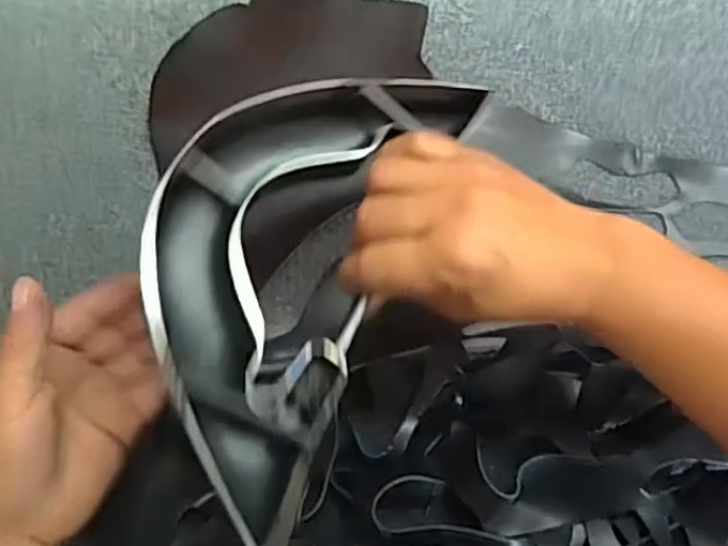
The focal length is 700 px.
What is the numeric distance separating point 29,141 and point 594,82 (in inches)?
15.72

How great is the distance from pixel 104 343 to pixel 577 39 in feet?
1.234

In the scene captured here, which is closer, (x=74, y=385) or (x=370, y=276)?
(x=370, y=276)

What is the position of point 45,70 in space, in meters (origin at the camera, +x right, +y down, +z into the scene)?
(-0.225, -0.144, 0.507)

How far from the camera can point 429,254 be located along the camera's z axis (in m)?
0.306

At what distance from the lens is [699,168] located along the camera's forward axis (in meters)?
0.466

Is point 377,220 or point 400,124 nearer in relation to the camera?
point 377,220

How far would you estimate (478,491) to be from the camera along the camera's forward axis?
1.417 ft

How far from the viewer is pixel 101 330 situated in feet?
1.262

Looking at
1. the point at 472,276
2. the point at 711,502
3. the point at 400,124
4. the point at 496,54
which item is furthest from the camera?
the point at 496,54

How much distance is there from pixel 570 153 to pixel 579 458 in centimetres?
20.6

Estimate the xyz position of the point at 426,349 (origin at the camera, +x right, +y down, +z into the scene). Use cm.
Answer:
(4.1, 4.9, 44.8)

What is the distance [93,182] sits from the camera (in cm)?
49.0

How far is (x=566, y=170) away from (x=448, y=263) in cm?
21.0

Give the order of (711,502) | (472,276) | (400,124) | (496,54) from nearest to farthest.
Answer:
1. (472,276)
2. (400,124)
3. (711,502)
4. (496,54)

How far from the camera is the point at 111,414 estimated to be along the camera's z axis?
1.249 ft

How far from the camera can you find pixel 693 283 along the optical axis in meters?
0.324

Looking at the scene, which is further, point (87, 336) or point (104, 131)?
point (104, 131)

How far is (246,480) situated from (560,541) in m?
0.215

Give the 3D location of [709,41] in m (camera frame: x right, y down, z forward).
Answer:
(0.252, -0.169, 0.490)

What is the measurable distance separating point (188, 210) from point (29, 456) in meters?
0.133

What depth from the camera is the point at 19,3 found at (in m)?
0.521

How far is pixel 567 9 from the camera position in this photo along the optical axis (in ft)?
1.638
